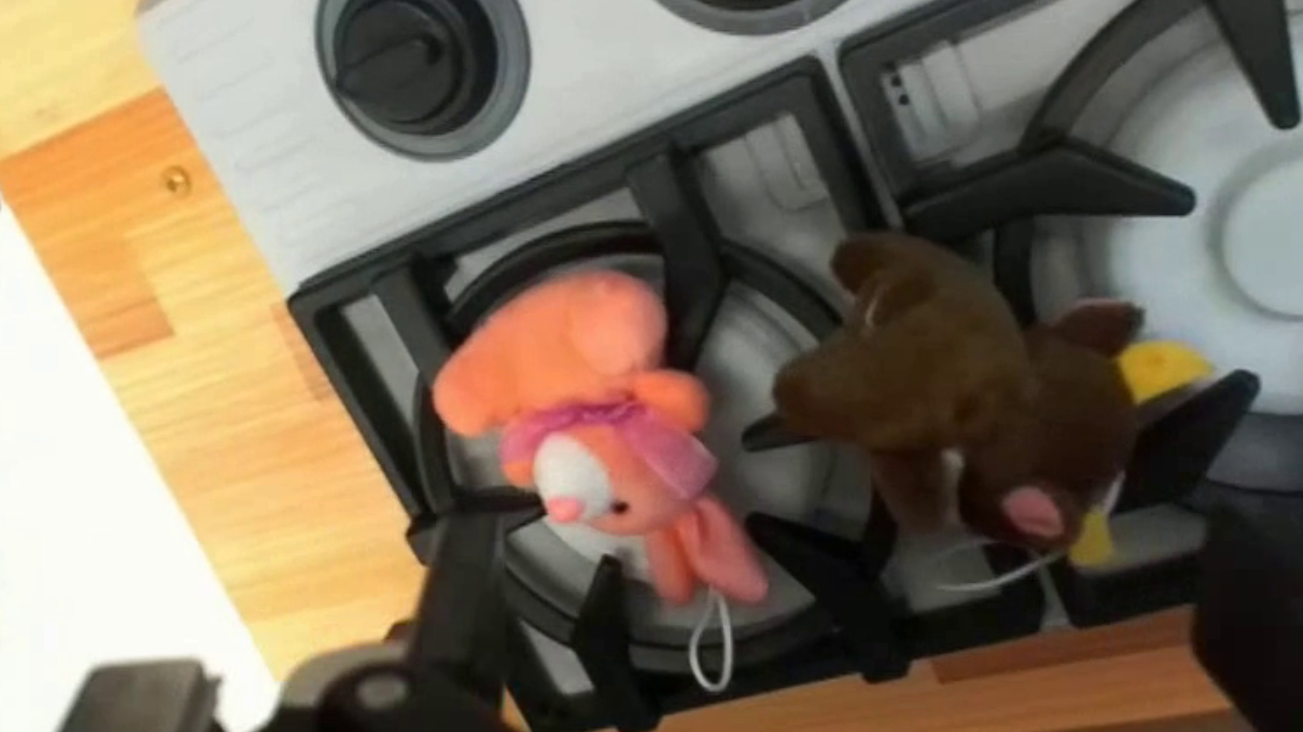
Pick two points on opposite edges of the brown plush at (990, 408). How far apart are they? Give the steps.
Real size ≈ 6.1 cm
Endpoints: (808, 351), (1129, 453)
Size in the image = √((1129 - 808)² + (453 - 351)²) = 337 px
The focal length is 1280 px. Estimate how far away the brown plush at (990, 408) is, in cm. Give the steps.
Depth = focal length × real size / size in the image = 1280 × 6.1 / 337 = 23.2 cm
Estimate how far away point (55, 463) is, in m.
1.15
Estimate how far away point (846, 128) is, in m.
0.26
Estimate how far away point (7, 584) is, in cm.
123.5
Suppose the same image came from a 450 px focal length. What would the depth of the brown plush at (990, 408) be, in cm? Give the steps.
Depth = focal length × real size / size in the image = 450 × 6.1 / 337 = 8.1 cm
